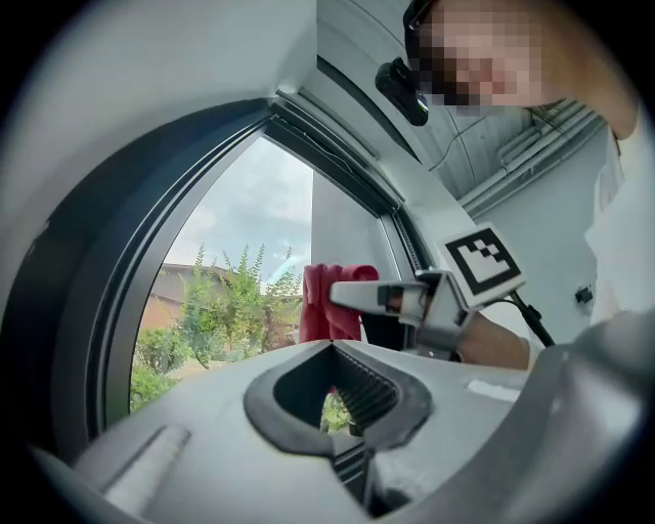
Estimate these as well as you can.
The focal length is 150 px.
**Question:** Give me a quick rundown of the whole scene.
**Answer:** A wide-angle gripper view looks toward a dark-framed window with green plants and a cloudy sky outside. A person with a blurred face is at the right, and another gripper with a black and white marker is holding a red cloth by the window. White walls and a ceiling with pipes are visible behind.

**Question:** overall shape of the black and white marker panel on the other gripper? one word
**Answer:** Square

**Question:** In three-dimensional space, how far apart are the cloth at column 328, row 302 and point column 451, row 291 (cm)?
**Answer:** Roughly 12.6 cm.

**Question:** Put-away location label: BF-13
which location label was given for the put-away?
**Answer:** It's BF-13

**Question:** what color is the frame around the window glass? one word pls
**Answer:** Black

